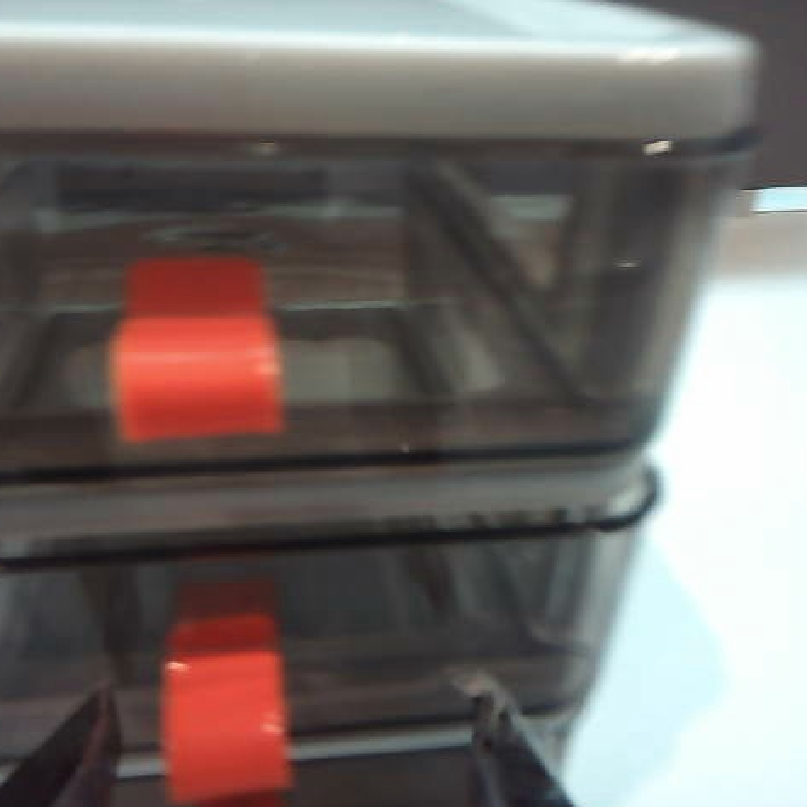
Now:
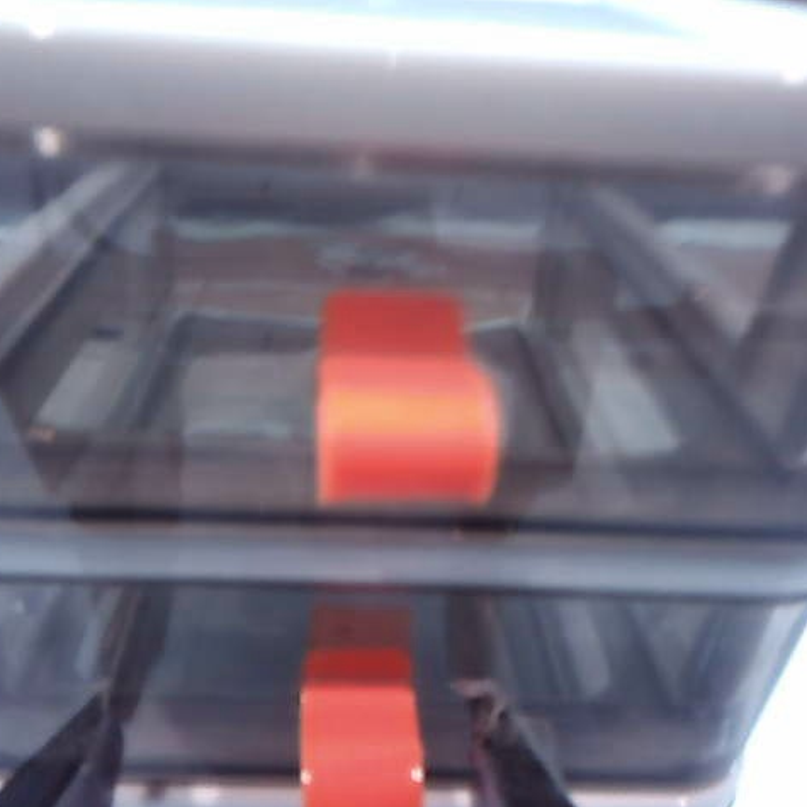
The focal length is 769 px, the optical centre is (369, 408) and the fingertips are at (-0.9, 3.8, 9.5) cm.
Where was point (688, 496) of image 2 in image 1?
[488, 423]
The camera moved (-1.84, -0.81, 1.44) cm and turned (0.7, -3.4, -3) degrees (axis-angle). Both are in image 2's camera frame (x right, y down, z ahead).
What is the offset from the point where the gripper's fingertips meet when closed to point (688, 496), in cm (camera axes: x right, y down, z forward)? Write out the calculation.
Same point in image 1: (488, 423)
Lens distortion: small
Corrected for the turn = (488, 423) rotated by (-0.7, 3.4, 3) degrees = (534, 440)
Parallax in x = 534 - 688 = -154 px
Pixels from centre = 534 - 369 = 165 px
Depth = (focal length · move right - pixels from centre · move ahead) / parallax = (769 · (-1.84) - 165 · 1.44) / (-154) = (-1414.96 - 237.6) / (-154) = -1652.56 / (-154) = 10.7 cm
Right of the camera = (x - centre x) · depth / focal length = (688 - 369) · 10.7 / 769 = 4.4 cm
Down from the camera = (y - centre y) · depth / focal length = (496 - 408) · 10.7 / 769 = 1.2 cm
From the fingertips = (right, down, depth) - fingertips = (4.4, 1.2, 10.7) - (-0.9, 3.8, 9.5) = (5.3, -2.6, 1.2) cm
Would closing now pinch that exact spot? no
